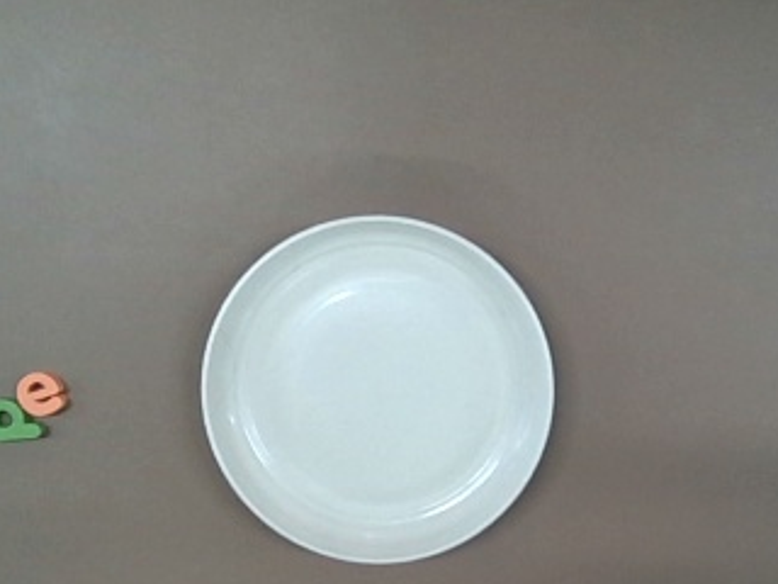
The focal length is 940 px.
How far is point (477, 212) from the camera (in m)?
0.541
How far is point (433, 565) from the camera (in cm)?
57.5
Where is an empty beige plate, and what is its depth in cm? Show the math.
Location: (380, 392)
Edges: (200, 390), (555, 390)
Span in pixels = 555 − 200 = 355 px
Physical span ≈ 20.0 cm
Distance from the camera = focal length × physical span ÷ span in pixels = 940 × 20.0 ÷ 355 = 53.0 cm
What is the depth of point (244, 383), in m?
0.544
